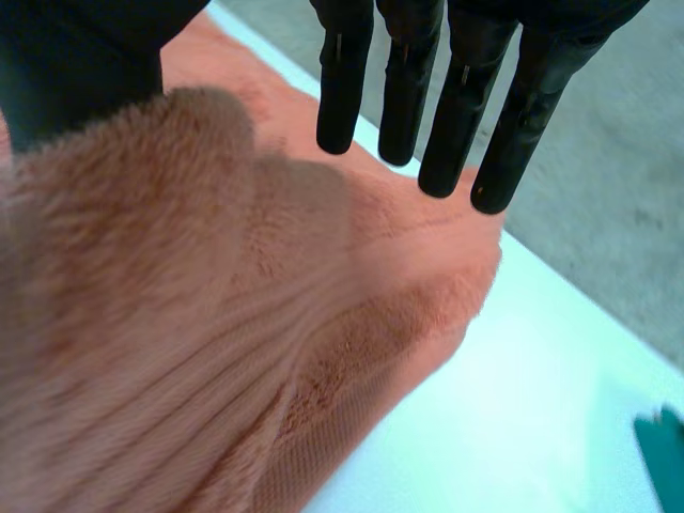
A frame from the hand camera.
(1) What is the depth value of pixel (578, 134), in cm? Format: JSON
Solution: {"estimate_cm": 47.8}
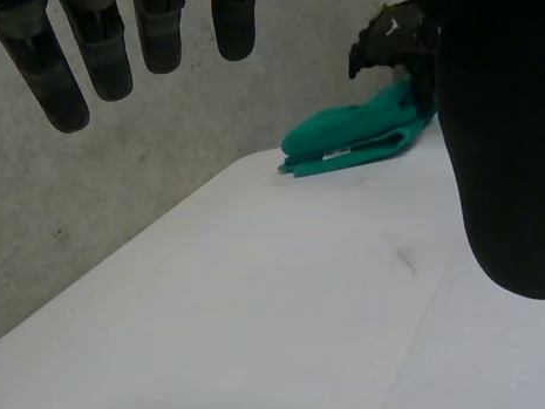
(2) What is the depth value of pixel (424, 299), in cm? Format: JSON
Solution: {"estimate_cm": 34.3}
